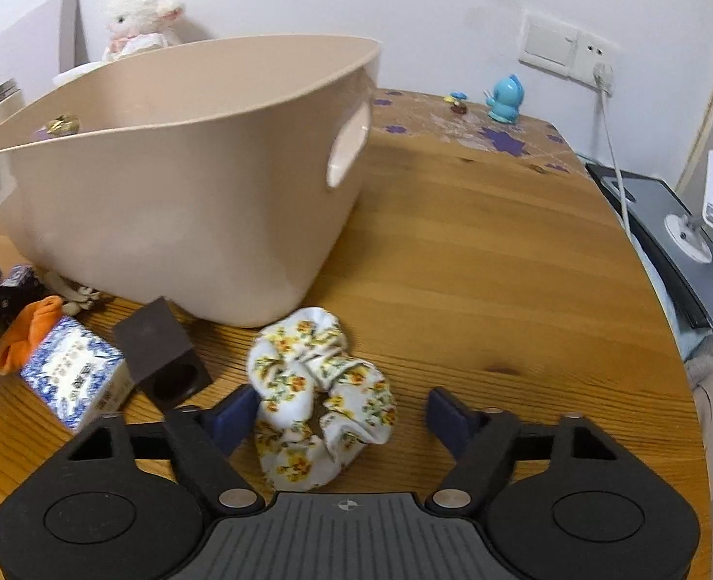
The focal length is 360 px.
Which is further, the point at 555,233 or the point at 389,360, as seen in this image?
the point at 555,233

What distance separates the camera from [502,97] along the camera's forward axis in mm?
421

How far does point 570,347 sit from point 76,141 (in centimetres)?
26.7

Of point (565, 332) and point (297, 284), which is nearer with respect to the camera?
point (297, 284)

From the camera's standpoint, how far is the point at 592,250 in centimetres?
25.9

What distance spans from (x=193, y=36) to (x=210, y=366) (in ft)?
1.960

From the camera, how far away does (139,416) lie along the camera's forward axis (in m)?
0.150

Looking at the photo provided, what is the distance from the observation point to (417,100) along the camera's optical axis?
18.65 inches

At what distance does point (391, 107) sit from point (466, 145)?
0.133 m

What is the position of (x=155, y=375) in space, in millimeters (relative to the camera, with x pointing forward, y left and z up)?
(135, 86, -36)

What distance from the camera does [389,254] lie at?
0.237 m

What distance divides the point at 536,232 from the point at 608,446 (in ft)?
0.770

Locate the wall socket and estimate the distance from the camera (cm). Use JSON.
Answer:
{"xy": [567, 48], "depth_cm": 39.3}

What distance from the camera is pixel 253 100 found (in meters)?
0.279

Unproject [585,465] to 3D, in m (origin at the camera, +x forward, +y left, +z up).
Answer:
(0.059, -0.049, -0.036)

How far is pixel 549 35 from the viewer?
387mm

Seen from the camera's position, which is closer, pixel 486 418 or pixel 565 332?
pixel 486 418

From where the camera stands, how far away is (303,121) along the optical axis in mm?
116
